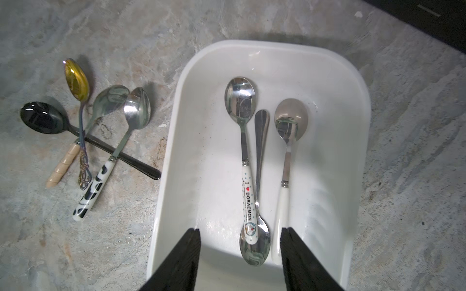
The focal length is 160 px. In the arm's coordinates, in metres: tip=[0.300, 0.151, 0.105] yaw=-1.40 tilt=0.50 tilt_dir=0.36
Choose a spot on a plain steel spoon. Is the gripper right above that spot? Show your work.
Plain steel spoon: pixel (261, 151)
Going straight down, the gripper lands at: (245, 192)
Error right in the image ≈ 0.019 m
Error up in the image ≈ 0.044 m
Image right, in the arm's axes = (cos(yaw), sin(yaw)) = (cos(-1.40), sin(-1.40)) = (0.170, -0.985)
Image up, in the arm's axes = (-sin(yaw), cos(yaw)) = (0.985, 0.170)
Move = error right × image right + error up × image up = 0.019 × (0.170, -0.985) + 0.044 × (0.985, 0.170) = (0.047, -0.011) m
Target = tip + move = (0.300, 0.151) + (0.047, -0.011) = (0.347, 0.140) m
Length of the move = √(0.047² + (-0.011)²) = 0.048 m
Lined up (within 0.02 m)? 0.048 ≥ 0.02, so no
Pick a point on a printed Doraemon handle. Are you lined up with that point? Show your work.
Printed Doraemon handle: pixel (246, 181)
Going straight down, the gripper lands at: (245, 192)
Error right in the image ≈ 0.001 m
Error up in the image ≈ 0.011 m
Image right, in the arm's axes = (cos(yaw), sin(yaw)) = (cos(-1.40), sin(-1.40)) = (0.170, -0.985)
Image up, in the arm's axes = (-sin(yaw), cos(yaw)) = (0.985, 0.170)
Move = error right × image right + error up × image up = 0.001 × (0.170, -0.985) + 0.011 × (0.985, 0.170) = (0.011, 0.001) m
Target = tip + move = (0.300, 0.151) + (0.011, 0.001) = (0.311, 0.152) m
Length of the move = √(0.011² + 0.001²) = 0.011 m
Lined up (within 0.02 m)? 0.011 < 0.02, so yes
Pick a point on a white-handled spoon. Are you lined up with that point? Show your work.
White-handled spoon: pixel (286, 176)
Going straight down, the gripper lands at: (245, 192)
Error right in the image ≈ 0.047 m
Error up in the image ≈ 0.017 m
Image right, in the arm's axes = (cos(yaw), sin(yaw)) = (cos(-1.40), sin(-1.40)) = (0.170, -0.985)
Image up, in the arm's axes = (-sin(yaw), cos(yaw)) = (0.985, 0.170)
Move = error right × image right + error up × image up = 0.047 × (0.170, -0.985) + 0.017 × (0.985, 0.170) = (0.025, -0.043) m
Target = tip + move = (0.300, 0.151) + (0.025, -0.043) = (0.325, 0.108) m
Length of the move = √(0.025² + (-0.043)²) = 0.050 m
Lined up (within 0.02 m)? 0.050 ≥ 0.02, so no
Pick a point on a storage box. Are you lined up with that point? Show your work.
Storage box: pixel (192, 151)
Going straight down, the gripper lands at: (245, 192)
Error right in the image ≈ -0.062 m
Error up in the image ≈ 0.044 m
Image right, in the arm's axes = (cos(yaw), sin(yaw)) = (cos(-1.40), sin(-1.40)) = (0.170, -0.985)
Image up, in the arm's axes = (-sin(yaw), cos(yaw)) = (0.985, 0.170)
Move = error right × image right + error up × image up = -0.062 × (0.170, -0.985) + 0.044 × (0.985, 0.170) = (0.033, 0.069) m
Target = tip + move = (0.300, 0.151) + (0.033, 0.069) = (0.333, 0.220) m
Length of the move = √(0.033² + 0.069²) = 0.076 m
Lined up (within 0.02 m)? 0.076 ≥ 0.02, so no
